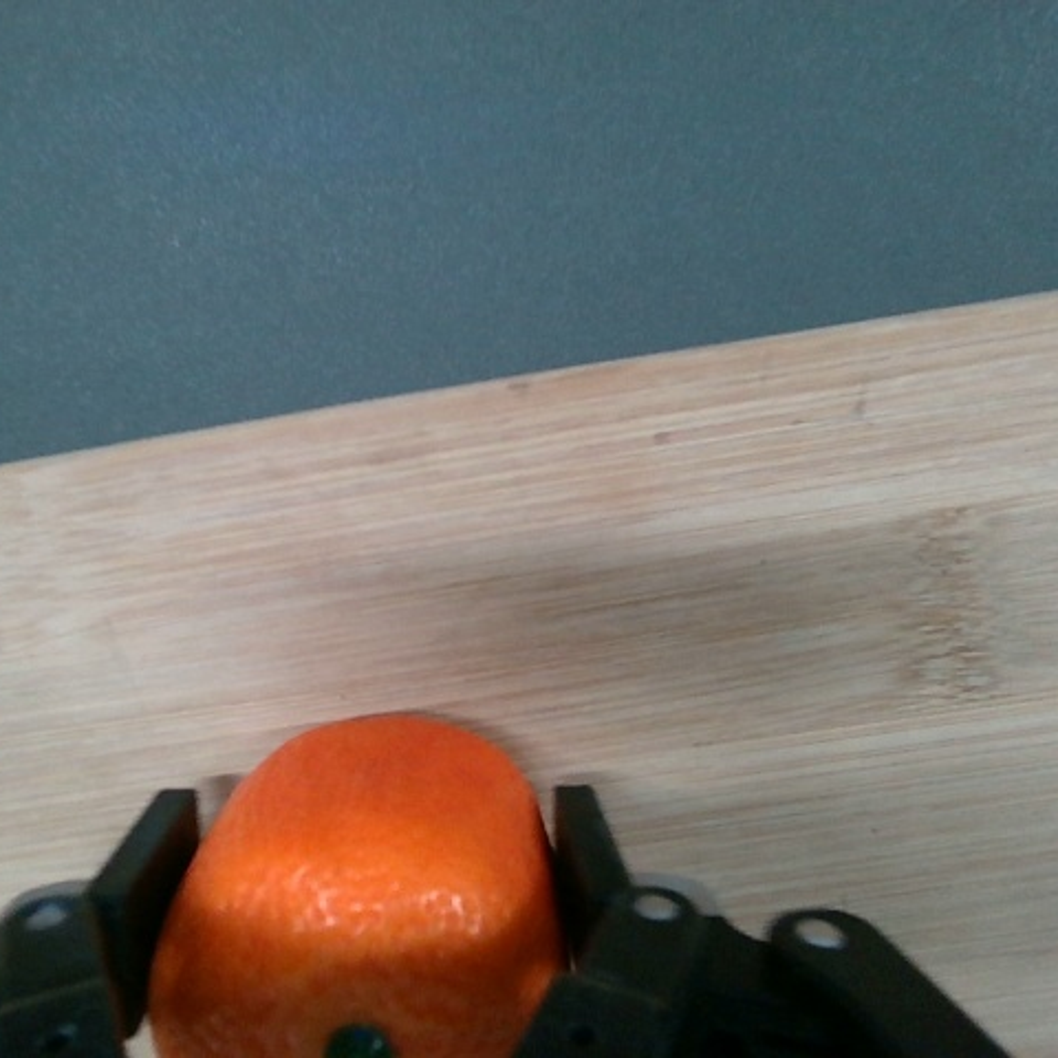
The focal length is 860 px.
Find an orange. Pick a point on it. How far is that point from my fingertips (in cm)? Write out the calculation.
Where the fingertips would meet: at (378, 861), depth ≈ 16.4 cm
Orange: at (364, 909), depth ≈ 11.5 cm
Forward = object depth - fingertip depth = 11.5 - 16.4 = -4.9 cm
Right of the fingertips ≈ 0.1 cm
Down from the fingertips ≈ -1.2 cm
Distance = √(forward² + right² + down²) = √((-4.9)² + 0.1² + (-1.2)²) = 5.0 cm
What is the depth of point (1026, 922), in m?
0.168
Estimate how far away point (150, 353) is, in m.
0.167
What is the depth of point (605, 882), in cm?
12.1
